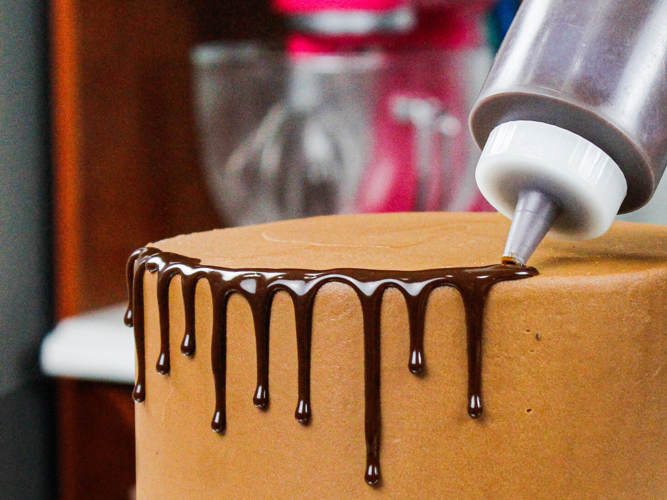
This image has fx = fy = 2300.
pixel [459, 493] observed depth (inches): 28.6
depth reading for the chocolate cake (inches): 28.4
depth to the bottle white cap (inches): 28.4
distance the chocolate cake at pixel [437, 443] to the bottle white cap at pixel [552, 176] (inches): 3.6
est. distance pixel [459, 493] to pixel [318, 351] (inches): 2.5
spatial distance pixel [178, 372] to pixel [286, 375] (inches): 1.9
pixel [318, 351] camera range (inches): 28.5
